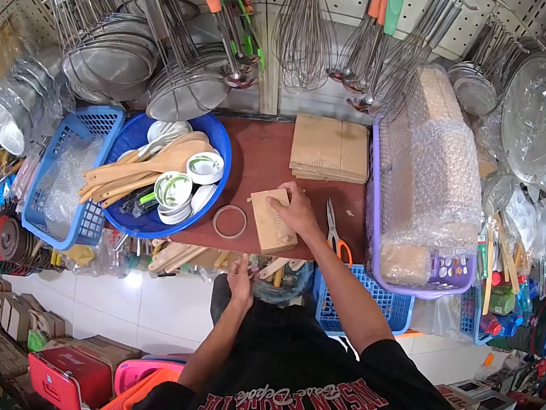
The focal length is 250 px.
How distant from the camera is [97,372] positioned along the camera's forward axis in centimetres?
80.6

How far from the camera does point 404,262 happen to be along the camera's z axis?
1.673 ft

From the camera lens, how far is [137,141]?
0.60 m

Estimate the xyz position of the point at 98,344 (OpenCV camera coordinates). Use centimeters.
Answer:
(-107.9, 88.1, 110.1)

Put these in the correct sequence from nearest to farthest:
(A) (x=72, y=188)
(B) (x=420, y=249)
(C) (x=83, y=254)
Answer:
(B) (x=420, y=249)
(A) (x=72, y=188)
(C) (x=83, y=254)

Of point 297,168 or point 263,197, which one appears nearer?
point 263,197

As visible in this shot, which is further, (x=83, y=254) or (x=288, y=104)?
(x=83, y=254)

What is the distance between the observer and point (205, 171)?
1.928 ft

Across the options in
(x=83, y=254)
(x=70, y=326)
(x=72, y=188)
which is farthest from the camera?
(x=70, y=326)

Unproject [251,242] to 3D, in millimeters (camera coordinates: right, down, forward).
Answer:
(-53, 96, 626)

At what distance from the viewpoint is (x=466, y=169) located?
0.29 metres

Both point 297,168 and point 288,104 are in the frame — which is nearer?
point 297,168

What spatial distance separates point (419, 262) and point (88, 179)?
30.46 inches

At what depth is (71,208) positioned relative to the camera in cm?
55.6

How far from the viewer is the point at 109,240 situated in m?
0.93

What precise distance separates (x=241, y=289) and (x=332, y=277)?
21.0 centimetres

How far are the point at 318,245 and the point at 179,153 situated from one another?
39.0 centimetres

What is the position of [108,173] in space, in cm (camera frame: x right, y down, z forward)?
(-36.5, -7.3, 46.6)

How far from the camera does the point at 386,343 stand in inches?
52.65

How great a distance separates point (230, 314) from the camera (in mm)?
501

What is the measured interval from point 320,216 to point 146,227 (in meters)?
0.45

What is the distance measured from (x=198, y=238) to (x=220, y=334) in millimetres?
260

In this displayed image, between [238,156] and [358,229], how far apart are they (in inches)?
15.16
